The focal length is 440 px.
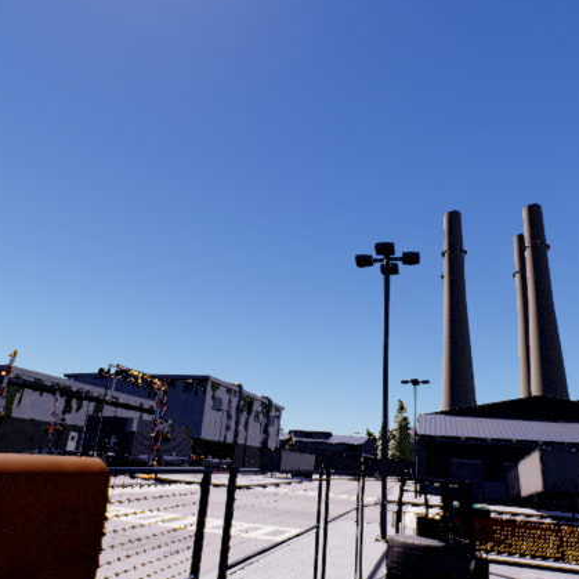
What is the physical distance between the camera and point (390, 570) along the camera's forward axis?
24.9 ft

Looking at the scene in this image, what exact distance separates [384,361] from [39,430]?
56671 mm

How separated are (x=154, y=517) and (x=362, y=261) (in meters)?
12.9

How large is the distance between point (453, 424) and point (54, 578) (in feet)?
149

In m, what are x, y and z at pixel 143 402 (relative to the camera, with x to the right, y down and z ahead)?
(-25.04, 19.92, 75.14)

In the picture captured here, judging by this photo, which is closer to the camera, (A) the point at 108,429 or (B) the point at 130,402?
(A) the point at 108,429

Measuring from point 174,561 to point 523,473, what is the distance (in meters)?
32.6

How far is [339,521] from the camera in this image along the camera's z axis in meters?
17.4

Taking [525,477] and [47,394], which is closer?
[525,477]

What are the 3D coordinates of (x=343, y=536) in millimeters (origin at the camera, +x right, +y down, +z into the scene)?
(1759, 8115, 13712)

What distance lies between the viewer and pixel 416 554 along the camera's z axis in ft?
24.2

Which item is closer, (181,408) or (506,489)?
(506,489)

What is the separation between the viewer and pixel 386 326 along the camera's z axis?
1606cm

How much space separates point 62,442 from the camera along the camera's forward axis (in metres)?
59.3

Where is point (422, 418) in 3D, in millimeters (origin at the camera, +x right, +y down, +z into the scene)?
(13812, 13608, 44596)

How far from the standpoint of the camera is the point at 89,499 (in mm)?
1697

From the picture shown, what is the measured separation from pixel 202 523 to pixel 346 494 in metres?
40.3

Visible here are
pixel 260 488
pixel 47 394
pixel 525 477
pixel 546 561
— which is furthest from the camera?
pixel 47 394

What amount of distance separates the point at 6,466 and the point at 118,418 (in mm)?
67739

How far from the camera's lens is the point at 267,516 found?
772 inches

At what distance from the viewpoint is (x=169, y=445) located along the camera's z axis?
52841 millimetres

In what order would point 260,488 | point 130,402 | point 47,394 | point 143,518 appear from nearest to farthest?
point 143,518, point 260,488, point 47,394, point 130,402

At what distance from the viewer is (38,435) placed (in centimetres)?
5638
